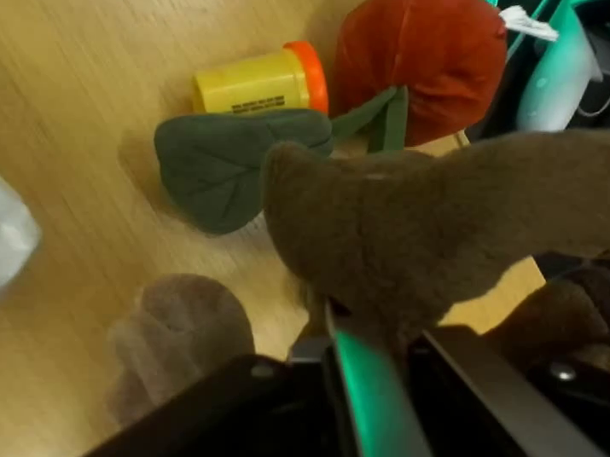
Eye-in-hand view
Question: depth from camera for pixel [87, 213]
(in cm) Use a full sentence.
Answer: Pixel [87, 213] sits 28.7cm from the camera.

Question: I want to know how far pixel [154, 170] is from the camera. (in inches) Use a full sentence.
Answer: The depth of pixel [154, 170] is 11.8in.

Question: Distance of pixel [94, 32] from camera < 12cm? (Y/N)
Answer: N

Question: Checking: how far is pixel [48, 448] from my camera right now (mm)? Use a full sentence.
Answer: Along the camera's viewing axis, pixel [48, 448] is 274mm out.

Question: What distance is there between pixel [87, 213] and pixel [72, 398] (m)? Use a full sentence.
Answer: Measured point to point, pixel [87, 213] and pixel [72, 398] are 0.086m apart.

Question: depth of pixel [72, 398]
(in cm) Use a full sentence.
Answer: Pixel [72, 398] has a depth from the camera of 28.0cm.

